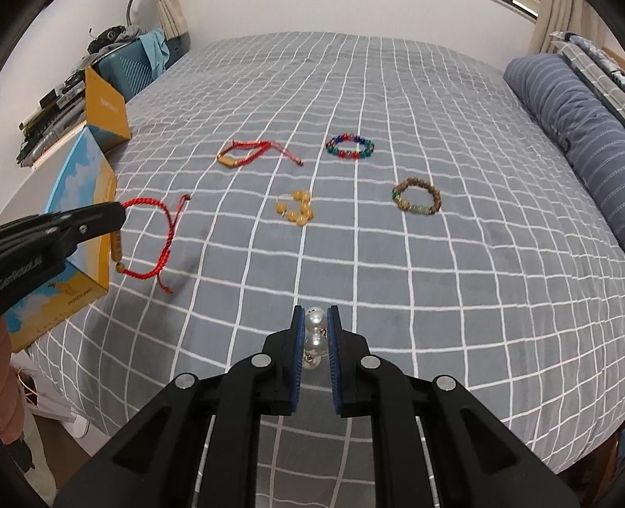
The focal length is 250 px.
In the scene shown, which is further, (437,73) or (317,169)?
(437,73)

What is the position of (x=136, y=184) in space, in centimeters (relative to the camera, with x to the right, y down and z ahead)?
(-27.5, -10.8, 29.9)

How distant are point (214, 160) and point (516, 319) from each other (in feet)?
1.37

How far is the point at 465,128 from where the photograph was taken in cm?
39.0

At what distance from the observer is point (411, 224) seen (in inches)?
9.30

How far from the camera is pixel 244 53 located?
684 millimetres

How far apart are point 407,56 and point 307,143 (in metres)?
0.71

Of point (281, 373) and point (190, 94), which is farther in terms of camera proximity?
point (190, 94)

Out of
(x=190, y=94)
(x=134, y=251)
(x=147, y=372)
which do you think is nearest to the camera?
(x=147, y=372)

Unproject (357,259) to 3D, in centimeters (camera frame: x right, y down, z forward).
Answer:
(4.1, 0.5, 21.9)

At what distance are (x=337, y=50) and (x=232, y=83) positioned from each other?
41.1 cm

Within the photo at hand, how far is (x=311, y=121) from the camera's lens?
14.55 inches

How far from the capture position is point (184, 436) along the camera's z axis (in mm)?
43

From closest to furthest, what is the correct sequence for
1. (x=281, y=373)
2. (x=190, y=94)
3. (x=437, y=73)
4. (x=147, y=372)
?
(x=281, y=373), (x=147, y=372), (x=190, y=94), (x=437, y=73)

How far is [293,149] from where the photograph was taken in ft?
1.04

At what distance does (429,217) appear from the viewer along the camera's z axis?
24.1 cm

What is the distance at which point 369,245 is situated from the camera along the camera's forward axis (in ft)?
0.74

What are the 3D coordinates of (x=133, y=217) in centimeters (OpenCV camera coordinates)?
(-23.8, -4.8, 26.0)

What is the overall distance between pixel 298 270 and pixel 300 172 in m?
0.14

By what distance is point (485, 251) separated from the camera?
21.7cm

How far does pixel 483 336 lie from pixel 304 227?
201mm

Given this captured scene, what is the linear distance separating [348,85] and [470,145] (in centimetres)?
32.7

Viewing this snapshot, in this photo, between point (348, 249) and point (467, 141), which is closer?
point (348, 249)
